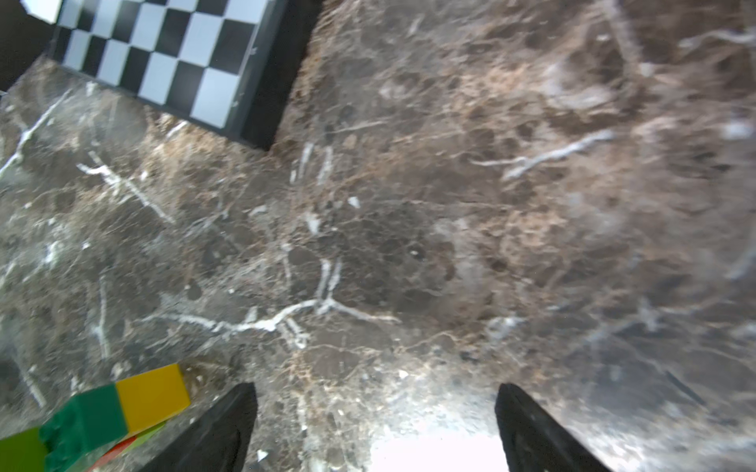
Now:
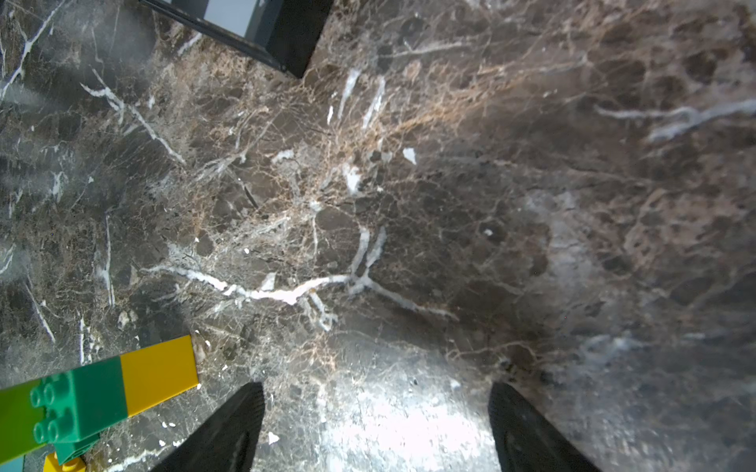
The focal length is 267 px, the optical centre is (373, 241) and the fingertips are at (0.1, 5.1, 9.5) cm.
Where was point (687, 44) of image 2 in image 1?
[516, 118]
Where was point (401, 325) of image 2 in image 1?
[359, 333]
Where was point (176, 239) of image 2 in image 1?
[168, 289]
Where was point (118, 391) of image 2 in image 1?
[118, 414]
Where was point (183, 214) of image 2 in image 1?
[174, 266]
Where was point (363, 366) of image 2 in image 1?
[333, 373]
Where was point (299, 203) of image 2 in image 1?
[273, 246]
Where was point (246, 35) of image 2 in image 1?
[224, 126]
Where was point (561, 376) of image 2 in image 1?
[475, 353]
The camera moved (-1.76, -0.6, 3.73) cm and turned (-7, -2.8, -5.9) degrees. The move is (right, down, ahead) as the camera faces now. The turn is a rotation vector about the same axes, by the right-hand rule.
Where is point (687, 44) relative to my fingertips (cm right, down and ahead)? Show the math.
In image 1: (516, 118)
Lens distortion: small
Corrected for the turn = (516, 118) rotated by (7, 2.8, 5.9) degrees = (558, 89)
Parallax in x = 558 − 687 = -129 px
Pixels from centre = 558 − 373 = 185 px
Depth = (focal length × move right − pixels from centre × move ahead) ÷ parallax = (267 × (-1.76) − 185 × 3.73) ÷ (-129) = (-469.92 − 690.05) ÷ (-129) = -1159.97 ÷ (-129) = 9.0 cm
Right of the camera ≈ 10.6 cm
Down from the camera ≈ -6.2 cm
Offset = (right, down, depth) − fingertips = (10.6, -6.2, 9.0) − (0.1, 5.1, 9.5) = (10.5, -11.3, -0.5) cm
Is that point where the fingertips would close? no
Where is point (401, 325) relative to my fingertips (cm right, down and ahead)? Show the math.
In image 1: (359, 333)
Lens distortion: small
Corrected for the turn = (359, 333) rotated by (7, 2.8, 5.9) degrees = (365, 297)
Parallax in x = 365 − 401 = -36 px
Pixels from centre = 365 − 373 = -8 px
Depth = (focal length × move right − pixels from centre × move ahead) ÷ parallax = (267 × (-1.76) − (-8) × 3.73) ÷ (-36) = (-469.92 − (-29.84)) ÷ (-36) = -440.08 ÷ (-36) = 12.2 cm
Right of the camera ≈ 1.2 cm
Down from the camera ≈ 3.6 cm
Offset = (right, down, depth) − fingertips = (1.2, 3.6, 12.2) − (0.1, 5.1, 9.5) = (1.1, -1.5, 2.7) cm
Is that point where the fingertips would close? no
